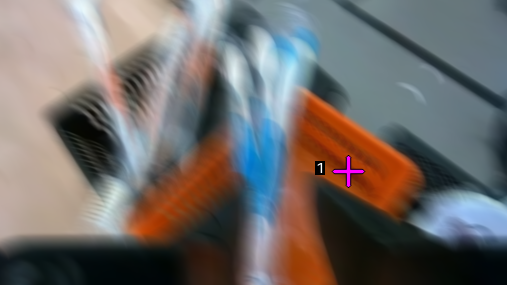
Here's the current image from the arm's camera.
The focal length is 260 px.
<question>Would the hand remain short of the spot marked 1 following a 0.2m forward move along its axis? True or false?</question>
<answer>False</answer>
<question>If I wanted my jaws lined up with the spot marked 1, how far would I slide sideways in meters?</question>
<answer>Right: 0.066m</answer>
